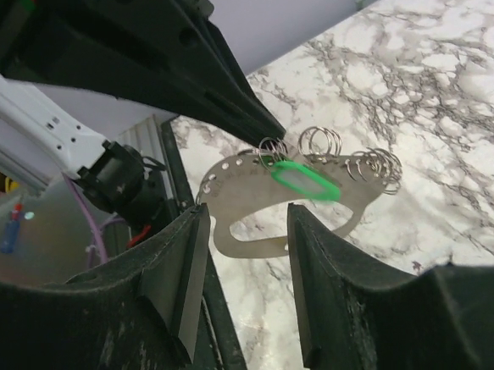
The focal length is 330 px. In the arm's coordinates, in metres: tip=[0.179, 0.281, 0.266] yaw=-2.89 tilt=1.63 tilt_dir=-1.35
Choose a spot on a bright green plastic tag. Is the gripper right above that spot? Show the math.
Bright green plastic tag: pixel (292, 174)
Spot straight below the gripper: (347, 358)
Error right in the image ≈ 0.017 m (measured in the arm's xy plane; from this camera angle, the point appears left of the landing spot)
Error up in the image ≈ 0.040 m
Image right, in the arm's axes = (cos(yaw), sin(yaw)) = (cos(-2.89), sin(-2.89)) = (-0.969, -0.249)
Image up, in the arm's axes = (-sin(yaw), cos(yaw)) = (0.249, -0.969)
Move = error right × image right + error up × image up = 0.017 × (-0.969, -0.249) + 0.040 × (0.249, -0.969) = (-0.007, -0.043) m
New position = tip + move = (0.179, 0.281) + (-0.007, -0.043) = (0.172, 0.238) m
Length of the move = √((-0.007)² + (-0.043)²) = 0.044 m
Lined up (within 0.02 m)? 0.044 ≥ 0.02, so no
